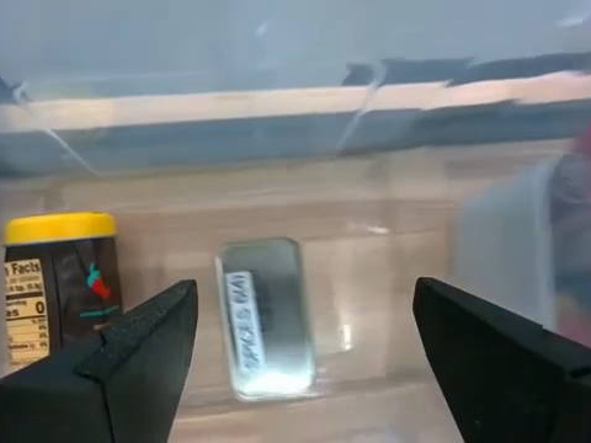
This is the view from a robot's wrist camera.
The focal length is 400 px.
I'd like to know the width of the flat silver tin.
About 4.6cm.
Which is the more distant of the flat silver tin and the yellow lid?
The flat silver tin.
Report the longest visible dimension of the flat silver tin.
About 9.0cm.
